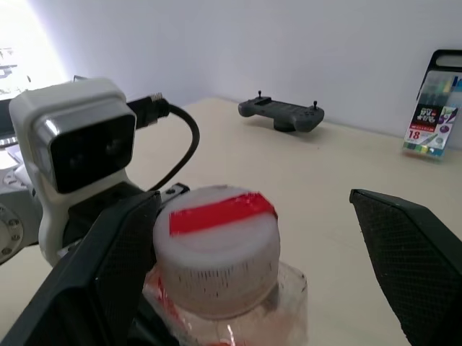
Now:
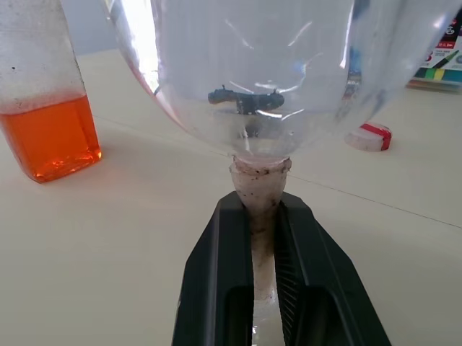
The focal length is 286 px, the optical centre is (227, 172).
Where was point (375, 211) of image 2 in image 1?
[338, 249]
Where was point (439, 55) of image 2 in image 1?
[424, 135]
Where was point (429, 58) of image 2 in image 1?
[417, 137]
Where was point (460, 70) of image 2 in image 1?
[438, 148]
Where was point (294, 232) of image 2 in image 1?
on the gripper
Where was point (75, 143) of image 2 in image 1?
hidden
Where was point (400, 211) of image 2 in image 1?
[351, 250]
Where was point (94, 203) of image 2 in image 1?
hidden
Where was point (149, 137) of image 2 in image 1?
hidden
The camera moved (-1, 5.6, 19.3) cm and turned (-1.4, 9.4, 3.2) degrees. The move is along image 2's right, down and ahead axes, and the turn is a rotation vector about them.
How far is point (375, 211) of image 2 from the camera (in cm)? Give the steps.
In image 1: (338, 249)
Lens distortion: small
Without the rotation = (338, 249) rotated by (1.4, -9.4, -3.2) degrees = (290, 233)
Parallax in x = 290 - 375 = -85 px
Pixels from centre = 290 - 227 = 63 px
Depth = (focal length * move right - pixels from centre * move ahead) / parallax = (286 * (-1) - 63 * 19.3) / (-85) = (-286 - 1215.9) / (-85) = -1501.9 / (-85) = 17.7 cm
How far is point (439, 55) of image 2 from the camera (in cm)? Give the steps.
In image 1: (424, 135)
Lens distortion: small
Without the rotation = (424, 135) rotated by (1.4, -9.4, -3.2) degrees = (360, 123)
Parallax in x = 360 - 439 = -79 px
Pixels from centre = 360 - 227 = 133 px
Depth = (focal length * move right - pixels from centre * move ahead) / parallax = (286 * (-1) - 133 * 19.3) / (-79) = (-286 - 2566.9) / (-79) = -2852.9 / (-79) = 36.1 cm
